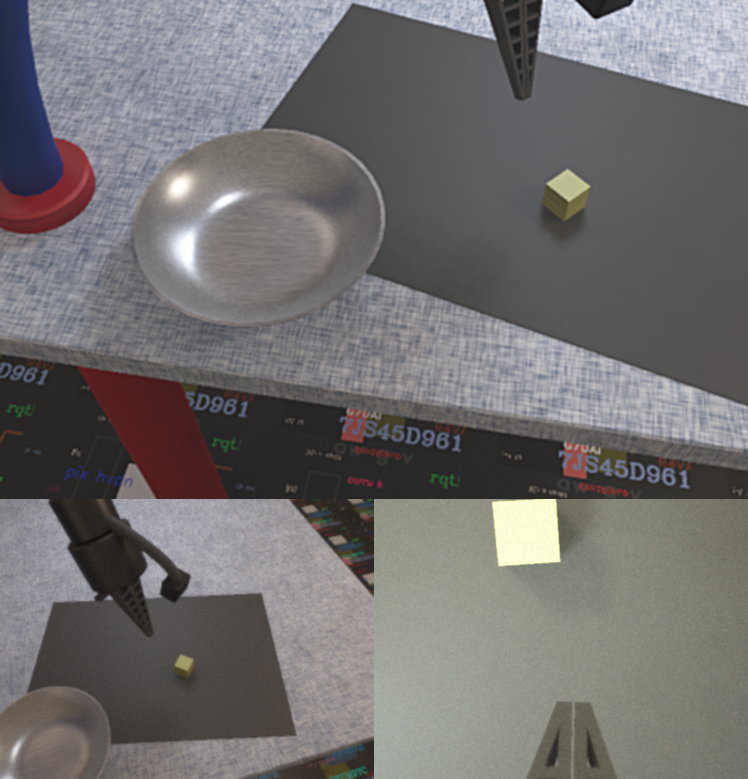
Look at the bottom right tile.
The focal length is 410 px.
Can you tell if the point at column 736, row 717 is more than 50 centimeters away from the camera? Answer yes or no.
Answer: no
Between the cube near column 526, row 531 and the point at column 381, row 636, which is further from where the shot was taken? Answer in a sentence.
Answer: In this photo, of the point at column 381, row 636 and the cube near column 526, row 531, the more distant one is the point at column 381, row 636.
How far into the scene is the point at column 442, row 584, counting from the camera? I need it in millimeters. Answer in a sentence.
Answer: The distance from the camera to the point at column 442, row 584 is 186 millimeters.
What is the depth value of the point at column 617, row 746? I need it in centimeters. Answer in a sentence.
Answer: The point at column 617, row 746 lies at roughly 20.8 centimeters from the camera.
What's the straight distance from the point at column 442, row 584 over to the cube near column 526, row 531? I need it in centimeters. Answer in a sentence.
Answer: From the point at column 442, row 584 to the cube near column 526, row 531 it is 5.0 centimeters.
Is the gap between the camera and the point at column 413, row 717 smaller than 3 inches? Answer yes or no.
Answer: no
